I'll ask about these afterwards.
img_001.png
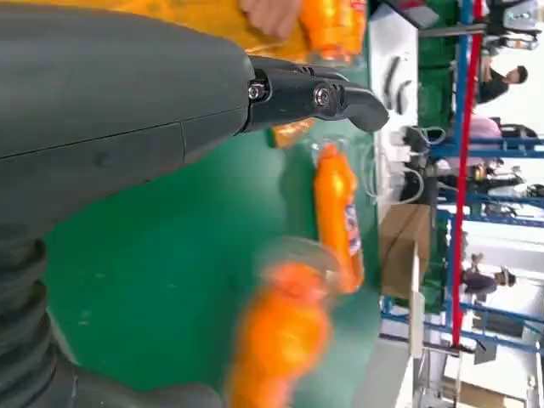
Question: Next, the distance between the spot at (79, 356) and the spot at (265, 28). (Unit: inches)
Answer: 15.9 inches

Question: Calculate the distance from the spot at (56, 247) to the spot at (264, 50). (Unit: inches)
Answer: 13.1 inches

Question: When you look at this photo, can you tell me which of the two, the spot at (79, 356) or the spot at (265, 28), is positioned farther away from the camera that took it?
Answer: The spot at (265, 28)

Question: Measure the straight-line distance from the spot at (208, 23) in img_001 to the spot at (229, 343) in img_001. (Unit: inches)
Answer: 14.8 inches

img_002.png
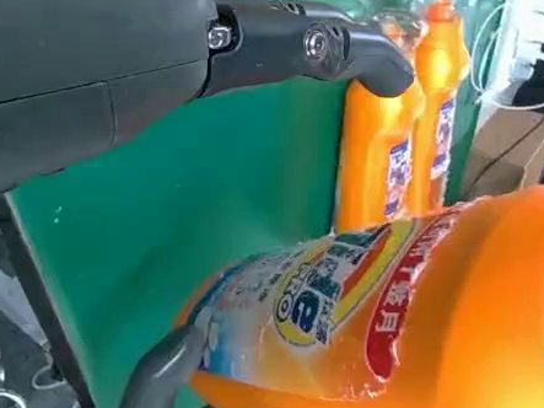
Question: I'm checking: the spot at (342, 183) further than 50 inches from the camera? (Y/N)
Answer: N

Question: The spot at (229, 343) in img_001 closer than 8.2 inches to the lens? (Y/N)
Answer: N

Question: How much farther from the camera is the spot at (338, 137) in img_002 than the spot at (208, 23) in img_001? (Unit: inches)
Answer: 5.6 inches

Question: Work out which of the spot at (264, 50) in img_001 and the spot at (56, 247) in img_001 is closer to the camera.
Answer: The spot at (56, 247) in img_001

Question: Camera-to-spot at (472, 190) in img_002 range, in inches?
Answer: 37.5 inches

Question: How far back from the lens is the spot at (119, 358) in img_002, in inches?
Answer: 15.5 inches

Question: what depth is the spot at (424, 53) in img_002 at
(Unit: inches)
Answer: 21.3 inches

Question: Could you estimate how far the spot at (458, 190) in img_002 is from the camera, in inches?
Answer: 38.0 inches

